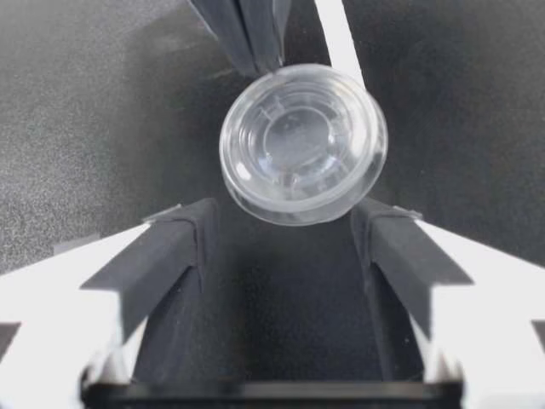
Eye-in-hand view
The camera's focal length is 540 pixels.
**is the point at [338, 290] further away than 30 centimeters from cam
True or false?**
false

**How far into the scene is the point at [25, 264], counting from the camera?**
19.0 centimeters

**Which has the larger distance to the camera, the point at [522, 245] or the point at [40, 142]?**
the point at [40, 142]

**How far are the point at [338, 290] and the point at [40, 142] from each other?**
12.9 centimeters

